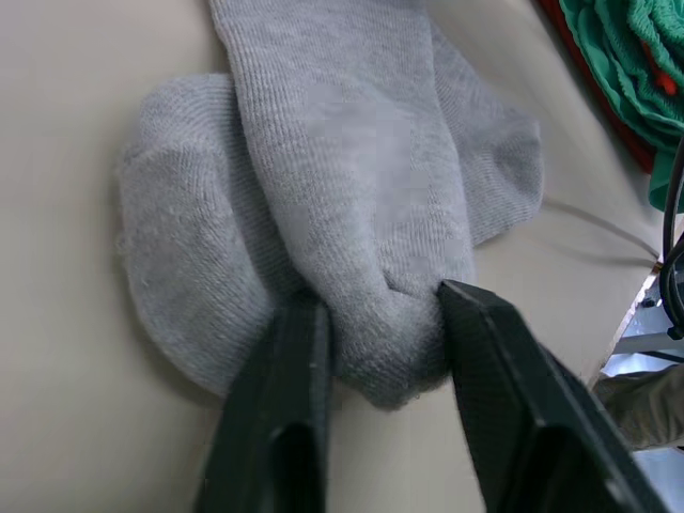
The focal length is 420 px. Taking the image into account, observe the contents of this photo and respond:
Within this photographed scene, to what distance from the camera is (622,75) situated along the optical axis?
0.267 m

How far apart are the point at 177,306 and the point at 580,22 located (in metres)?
0.303

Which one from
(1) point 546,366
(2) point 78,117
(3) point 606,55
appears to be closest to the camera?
(1) point 546,366

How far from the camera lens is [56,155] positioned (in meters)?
0.086

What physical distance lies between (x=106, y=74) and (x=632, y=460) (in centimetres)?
12.4

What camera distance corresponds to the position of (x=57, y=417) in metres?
0.076

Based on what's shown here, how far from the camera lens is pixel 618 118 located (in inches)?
10.57

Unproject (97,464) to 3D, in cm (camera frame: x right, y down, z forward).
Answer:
(-4.6, 3.9, 7.8)

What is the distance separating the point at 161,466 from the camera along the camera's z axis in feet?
0.270

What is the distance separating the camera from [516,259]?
166mm

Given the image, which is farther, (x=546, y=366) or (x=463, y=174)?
(x=463, y=174)

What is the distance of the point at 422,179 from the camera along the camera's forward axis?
0.397 feet

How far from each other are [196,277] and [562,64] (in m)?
0.266

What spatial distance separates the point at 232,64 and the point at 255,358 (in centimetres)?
7.5

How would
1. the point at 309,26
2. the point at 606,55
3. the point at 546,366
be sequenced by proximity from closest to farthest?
the point at 546,366 < the point at 309,26 < the point at 606,55

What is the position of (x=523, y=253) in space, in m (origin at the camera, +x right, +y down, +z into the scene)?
(0.074, -0.001, 0.170)

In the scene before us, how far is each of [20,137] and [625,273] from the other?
0.253 meters

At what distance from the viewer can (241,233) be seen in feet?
0.293

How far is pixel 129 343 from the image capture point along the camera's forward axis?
83mm

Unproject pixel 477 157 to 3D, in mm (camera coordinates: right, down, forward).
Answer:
(49, -36, 153)

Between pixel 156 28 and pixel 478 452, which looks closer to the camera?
pixel 478 452

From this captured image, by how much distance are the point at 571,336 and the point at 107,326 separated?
6.74 inches
